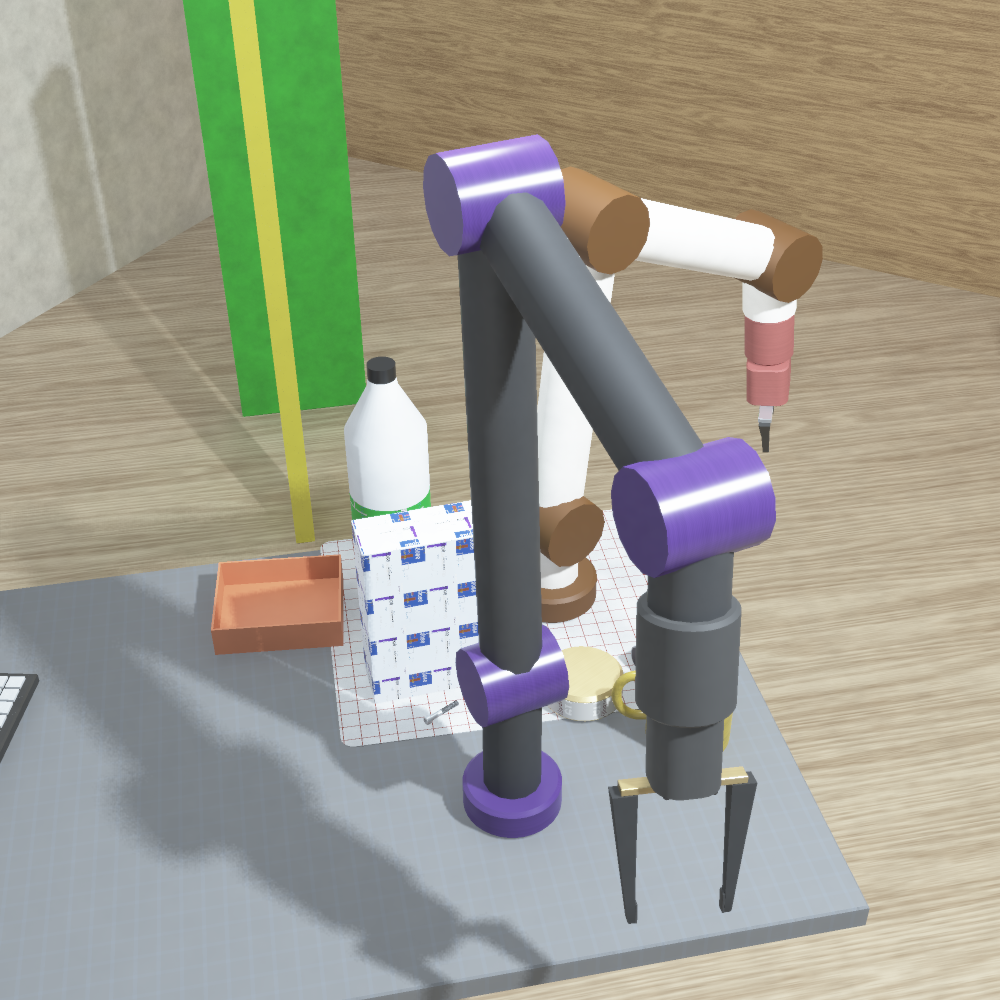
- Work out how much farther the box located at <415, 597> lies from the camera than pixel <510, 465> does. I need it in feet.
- 1.0 feet
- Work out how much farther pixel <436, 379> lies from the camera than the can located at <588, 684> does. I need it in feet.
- 7.5 feet
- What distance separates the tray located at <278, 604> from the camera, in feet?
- 5.1 feet
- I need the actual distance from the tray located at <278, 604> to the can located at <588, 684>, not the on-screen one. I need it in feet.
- 1.3 feet
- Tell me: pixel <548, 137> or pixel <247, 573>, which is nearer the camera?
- pixel <247, 573>
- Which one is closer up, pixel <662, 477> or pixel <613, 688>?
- pixel <662, 477>
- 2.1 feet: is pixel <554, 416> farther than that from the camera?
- yes
